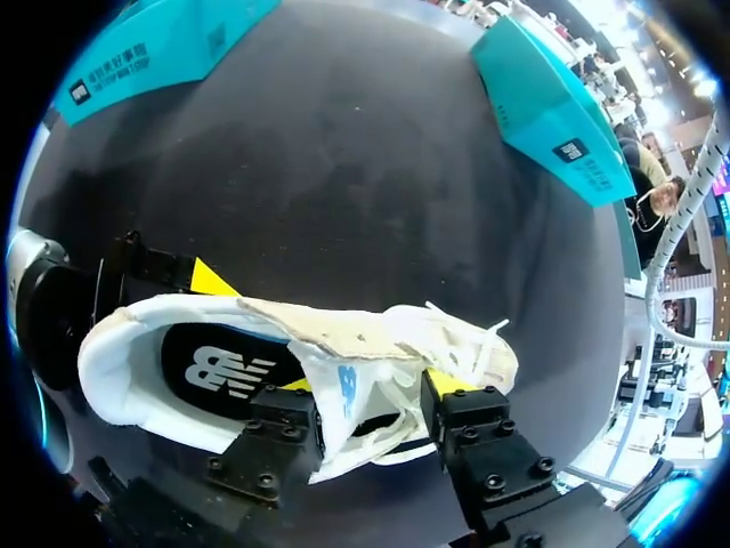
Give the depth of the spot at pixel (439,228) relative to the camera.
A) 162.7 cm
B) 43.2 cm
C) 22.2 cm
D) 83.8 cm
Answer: C
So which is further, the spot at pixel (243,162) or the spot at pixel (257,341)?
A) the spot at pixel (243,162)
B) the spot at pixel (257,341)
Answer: A
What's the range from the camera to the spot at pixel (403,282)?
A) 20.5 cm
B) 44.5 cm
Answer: A
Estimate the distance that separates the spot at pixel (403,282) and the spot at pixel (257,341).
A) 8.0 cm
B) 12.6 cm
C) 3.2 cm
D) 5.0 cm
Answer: B
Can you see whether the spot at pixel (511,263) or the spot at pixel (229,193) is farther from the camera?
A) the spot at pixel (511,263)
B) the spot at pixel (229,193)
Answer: A
